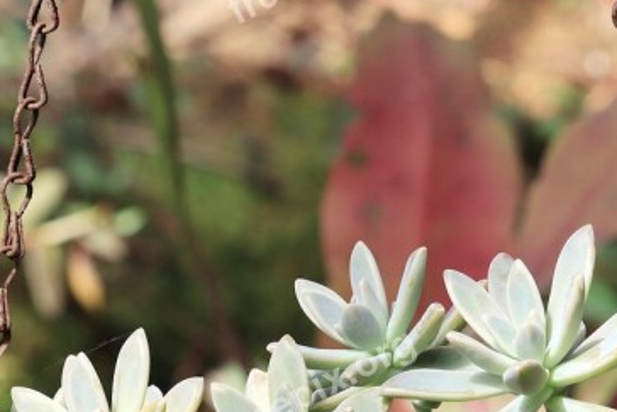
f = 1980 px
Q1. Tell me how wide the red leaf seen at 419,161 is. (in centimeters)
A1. 9.1cm

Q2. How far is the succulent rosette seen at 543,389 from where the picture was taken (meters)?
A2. 0.590m

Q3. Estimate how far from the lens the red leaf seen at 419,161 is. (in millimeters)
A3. 982mm

